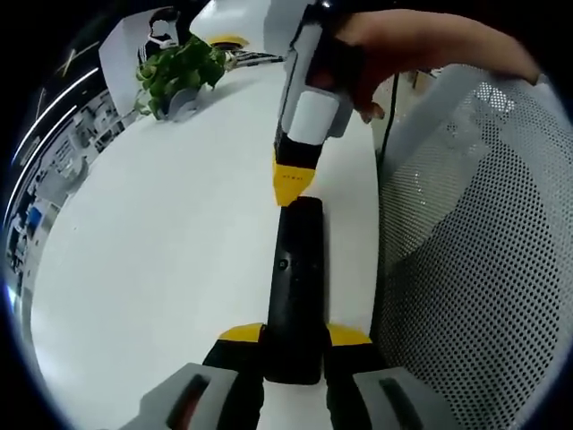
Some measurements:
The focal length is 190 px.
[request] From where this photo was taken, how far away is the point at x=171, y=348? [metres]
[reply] around 0.113 metres
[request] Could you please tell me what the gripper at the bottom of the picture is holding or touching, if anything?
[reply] It is holding the lower end of a long black object that looks like a remote control.
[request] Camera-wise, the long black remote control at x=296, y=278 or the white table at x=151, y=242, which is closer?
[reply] the long black remote control
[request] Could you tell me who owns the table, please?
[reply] I can't tell from the photo.
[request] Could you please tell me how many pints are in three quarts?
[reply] Six pints.
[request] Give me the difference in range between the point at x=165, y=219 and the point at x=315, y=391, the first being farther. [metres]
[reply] around 0.095 metres
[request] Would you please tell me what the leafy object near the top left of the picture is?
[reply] A green plant.
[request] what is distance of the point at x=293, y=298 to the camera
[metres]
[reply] around 0.113 metres
